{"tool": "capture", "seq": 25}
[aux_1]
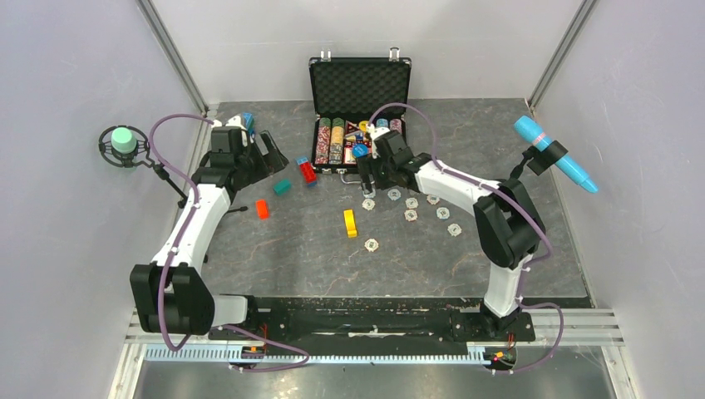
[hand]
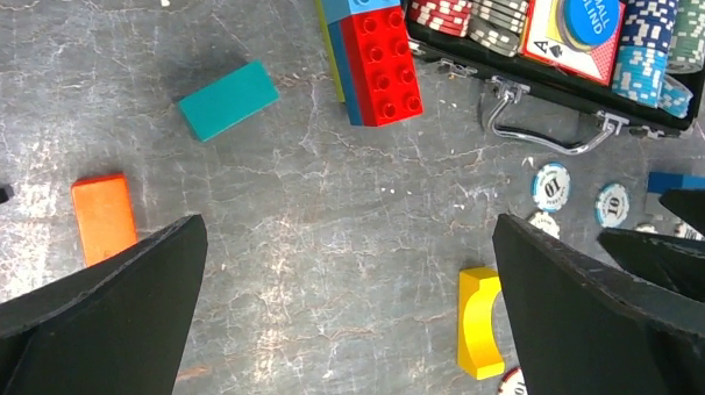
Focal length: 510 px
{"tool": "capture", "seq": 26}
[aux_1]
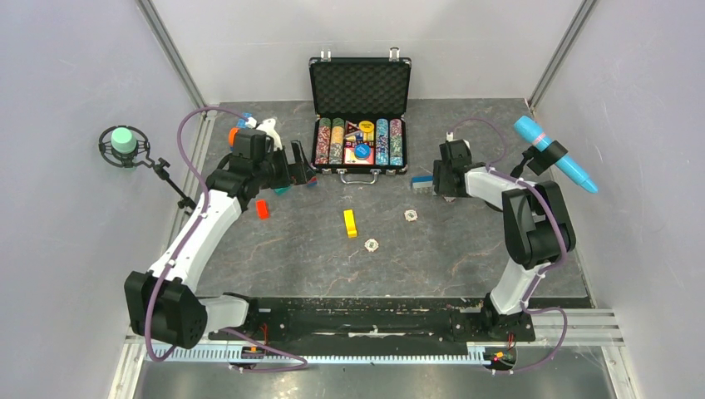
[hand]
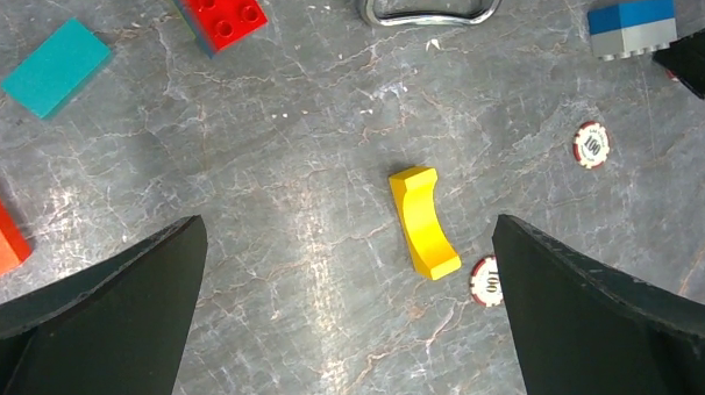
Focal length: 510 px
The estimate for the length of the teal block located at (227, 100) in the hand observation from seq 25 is 0.051 m.
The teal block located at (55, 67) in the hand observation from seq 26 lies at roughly 0.256 m from the camera.
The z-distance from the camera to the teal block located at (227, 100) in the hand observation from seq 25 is 0.274 m.
